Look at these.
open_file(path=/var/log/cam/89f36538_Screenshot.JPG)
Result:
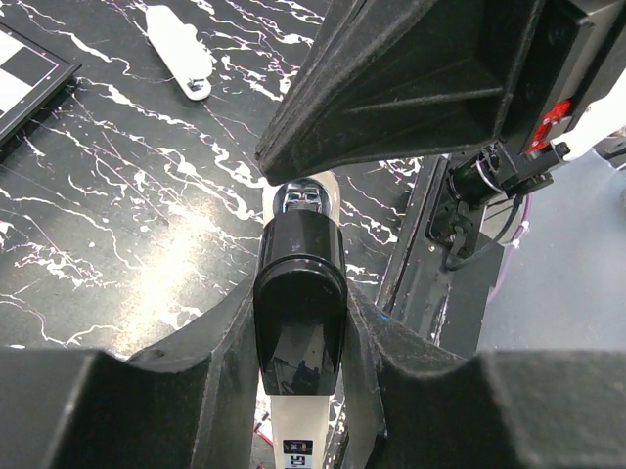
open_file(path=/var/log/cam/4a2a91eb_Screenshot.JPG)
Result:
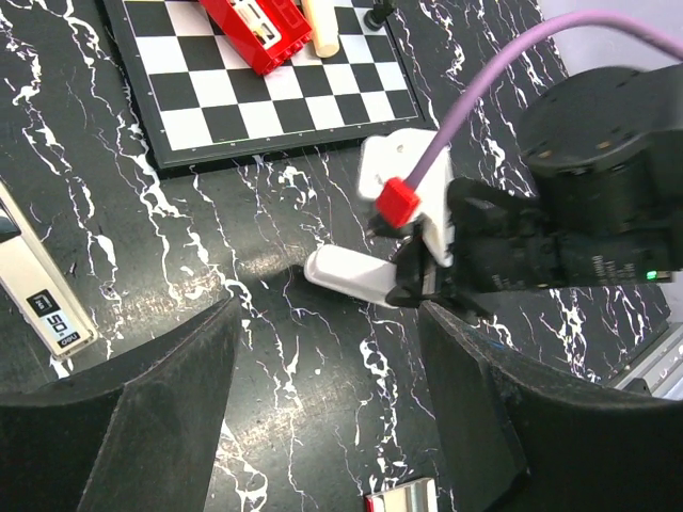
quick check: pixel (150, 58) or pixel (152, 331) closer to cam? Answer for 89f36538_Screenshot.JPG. Pixel (152, 331)
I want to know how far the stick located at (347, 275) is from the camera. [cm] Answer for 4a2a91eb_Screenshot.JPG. 36.1 cm
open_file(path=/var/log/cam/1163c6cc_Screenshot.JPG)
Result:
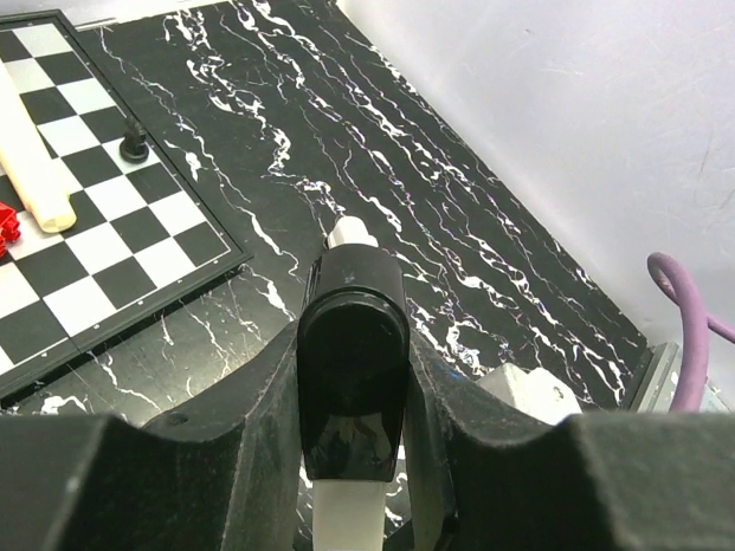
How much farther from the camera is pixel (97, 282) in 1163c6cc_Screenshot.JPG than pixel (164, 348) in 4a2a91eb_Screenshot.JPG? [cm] 25.5 cm
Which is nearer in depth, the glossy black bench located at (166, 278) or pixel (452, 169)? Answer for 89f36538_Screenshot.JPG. The glossy black bench located at (166, 278)
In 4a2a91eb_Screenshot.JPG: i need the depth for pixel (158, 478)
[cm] 8.1 cm
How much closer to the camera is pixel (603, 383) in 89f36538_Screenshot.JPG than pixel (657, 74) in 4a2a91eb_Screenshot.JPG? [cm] 13.4 cm
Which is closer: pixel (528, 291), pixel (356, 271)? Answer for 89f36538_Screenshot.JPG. Pixel (356, 271)
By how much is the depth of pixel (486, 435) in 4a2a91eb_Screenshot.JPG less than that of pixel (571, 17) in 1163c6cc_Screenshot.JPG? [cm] 45.8 cm
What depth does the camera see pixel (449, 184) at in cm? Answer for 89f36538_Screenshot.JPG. 51.0 cm
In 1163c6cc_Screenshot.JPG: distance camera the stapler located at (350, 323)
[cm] 10.5 cm
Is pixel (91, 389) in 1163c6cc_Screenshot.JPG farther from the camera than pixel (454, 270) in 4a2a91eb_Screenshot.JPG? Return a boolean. True
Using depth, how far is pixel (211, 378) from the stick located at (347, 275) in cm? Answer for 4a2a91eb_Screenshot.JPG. 25.1 cm
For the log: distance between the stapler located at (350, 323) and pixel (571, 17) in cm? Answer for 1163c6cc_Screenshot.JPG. 58.9 cm
